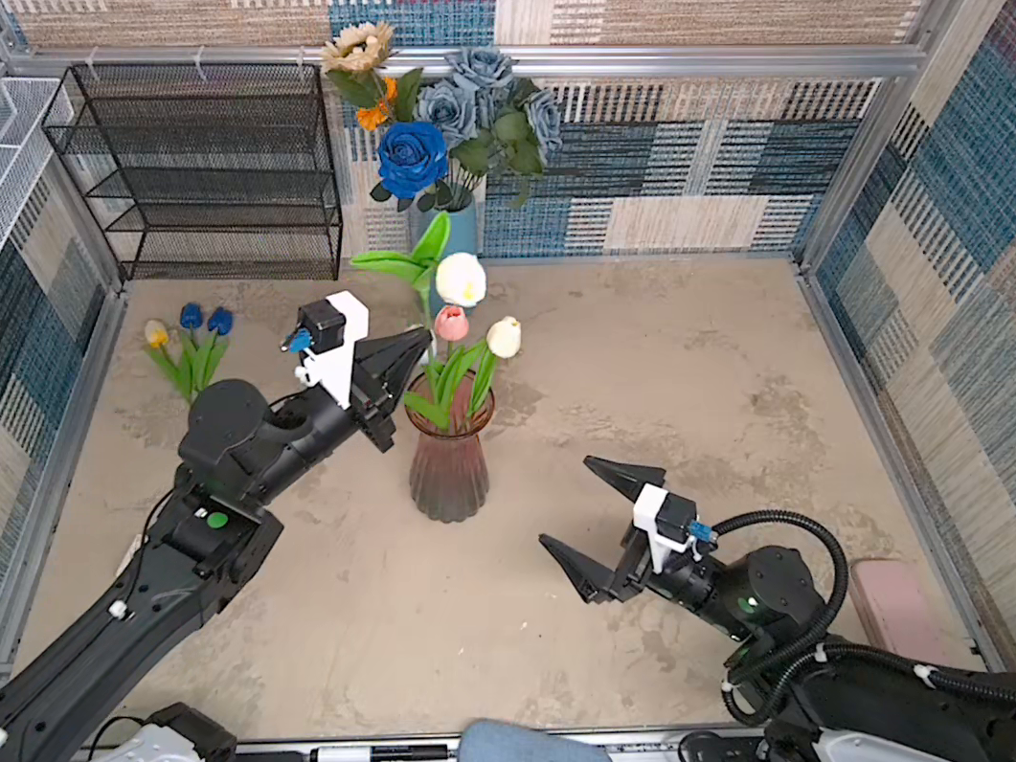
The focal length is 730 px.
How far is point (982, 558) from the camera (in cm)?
90.8
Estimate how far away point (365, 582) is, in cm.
89.5
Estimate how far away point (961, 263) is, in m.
0.93
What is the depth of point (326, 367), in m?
0.57
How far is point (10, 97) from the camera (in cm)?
93.5
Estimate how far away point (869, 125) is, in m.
1.07
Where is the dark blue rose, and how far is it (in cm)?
(414, 156), 71.7 cm
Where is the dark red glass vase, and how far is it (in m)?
(449, 471), 0.961 m
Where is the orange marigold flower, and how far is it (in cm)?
(371, 119), 95.9 cm
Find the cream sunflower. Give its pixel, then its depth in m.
(352, 61), 0.865 m
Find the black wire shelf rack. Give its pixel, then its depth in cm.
(198, 172), 113.1 cm
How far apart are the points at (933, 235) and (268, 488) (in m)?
0.94
